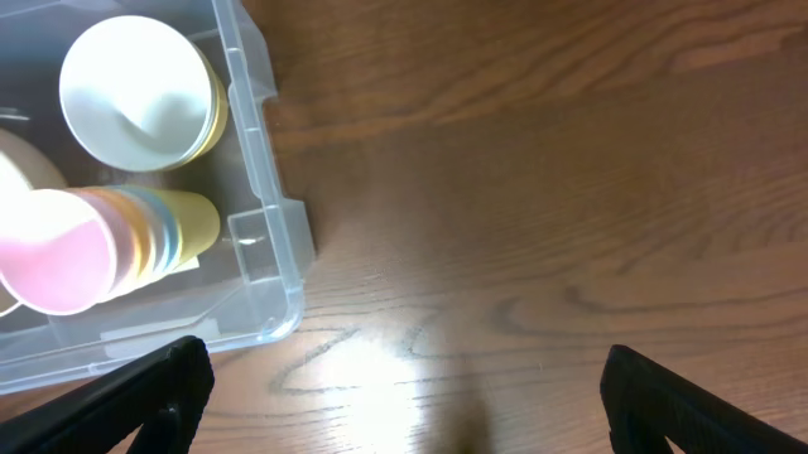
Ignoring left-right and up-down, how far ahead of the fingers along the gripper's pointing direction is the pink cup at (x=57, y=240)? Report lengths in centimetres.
14.2 centimetres.
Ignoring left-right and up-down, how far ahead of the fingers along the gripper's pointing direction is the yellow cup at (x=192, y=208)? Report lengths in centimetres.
23.8 centimetres.
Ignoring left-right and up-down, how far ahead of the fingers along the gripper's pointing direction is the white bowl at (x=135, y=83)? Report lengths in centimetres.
30.3 centimetres.
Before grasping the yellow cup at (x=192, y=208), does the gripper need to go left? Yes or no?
Yes
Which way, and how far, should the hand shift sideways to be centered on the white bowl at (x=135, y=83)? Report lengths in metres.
Probably 0.235 metres to the left.
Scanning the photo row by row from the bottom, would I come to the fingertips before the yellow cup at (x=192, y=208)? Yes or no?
Yes.
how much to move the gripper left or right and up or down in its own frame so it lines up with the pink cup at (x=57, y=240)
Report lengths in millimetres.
The gripper should go 205 millimetres to the left and 37 millimetres down.
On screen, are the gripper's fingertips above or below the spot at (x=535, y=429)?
The gripper's fingertips appear above the spot at (x=535, y=429) in the photo.
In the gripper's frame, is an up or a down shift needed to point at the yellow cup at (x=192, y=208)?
It's down in the gripper's frame.
